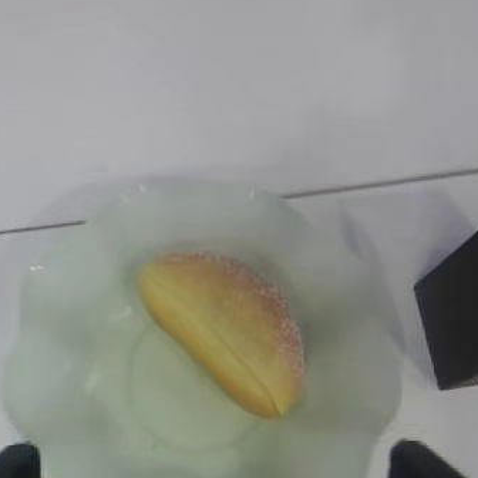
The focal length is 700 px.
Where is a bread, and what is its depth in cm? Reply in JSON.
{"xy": [232, 320], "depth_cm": 39.2}
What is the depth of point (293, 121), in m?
0.50
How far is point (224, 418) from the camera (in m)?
0.43
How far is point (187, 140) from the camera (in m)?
0.49
